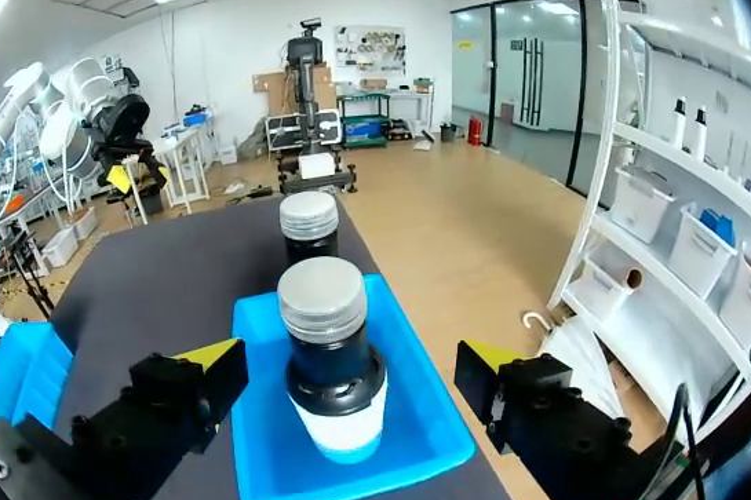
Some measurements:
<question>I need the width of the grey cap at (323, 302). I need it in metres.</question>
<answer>Around 0.037 m, I'd say.</answer>
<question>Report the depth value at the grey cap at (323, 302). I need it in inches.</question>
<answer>4.7 in.</answer>
